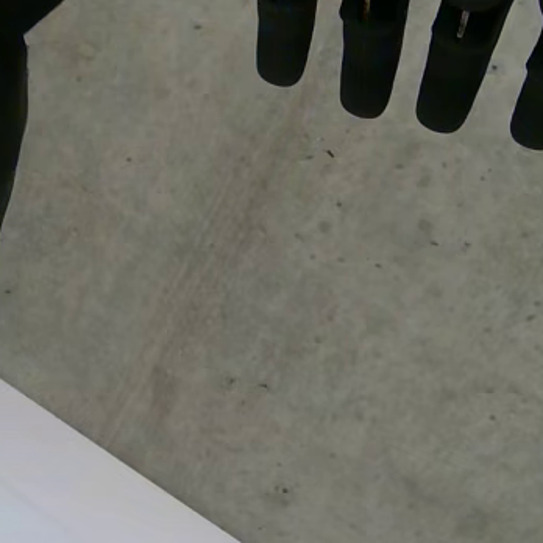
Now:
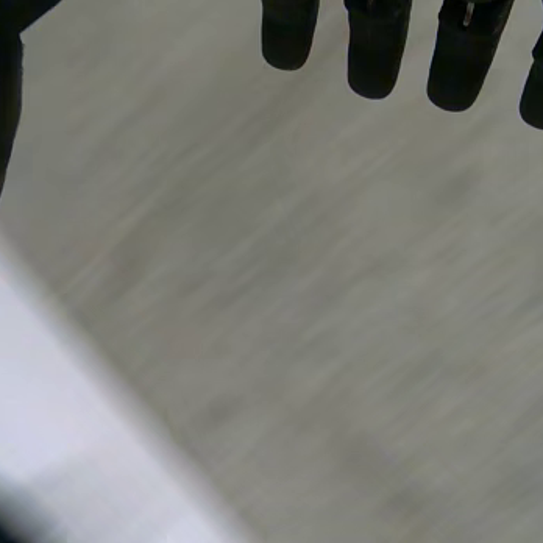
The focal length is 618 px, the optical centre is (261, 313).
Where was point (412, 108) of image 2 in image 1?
[361, 185]
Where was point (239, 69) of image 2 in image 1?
[210, 198]
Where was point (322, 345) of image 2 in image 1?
[353, 404]
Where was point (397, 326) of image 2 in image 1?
[411, 367]
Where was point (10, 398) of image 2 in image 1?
[100, 532]
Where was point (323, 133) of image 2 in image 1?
[295, 227]
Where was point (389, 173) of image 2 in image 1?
[360, 242]
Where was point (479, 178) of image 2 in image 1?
[436, 223]
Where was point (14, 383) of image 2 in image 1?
[99, 518]
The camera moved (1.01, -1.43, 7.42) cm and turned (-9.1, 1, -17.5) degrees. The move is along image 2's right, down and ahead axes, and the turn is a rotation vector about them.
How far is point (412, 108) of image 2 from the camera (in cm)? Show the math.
Match in image 1: (361, 185)
Lens distortion: small
With the camera's turn undone = (361, 185) rotated by (9.1, -1, 17.5) degrees = (405, 117)
Shift in y = 117 - 108 = 9 px, too small to triangulate
Depth by eye ≈ 55.8 cm
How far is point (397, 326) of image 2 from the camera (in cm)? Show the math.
Match in image 1: (411, 367)
Lens distortion: small
With the camera's turn undone = (411, 367) rotated by (9.1, -1, 17.5) degrees = (391, 311)
Shift in y = 311 - 326 = -15 px
Pixels from centre = 311 - 313 = -2 px
Depth = (focal length × move down - pixels from centre × move ahead) / shift = (618 × (-1.43) - (-2) × 7.42) / (-15) = (-883.74 - (-14.84)) / (-15) = -868.9 / (-15) = 57.9 cm
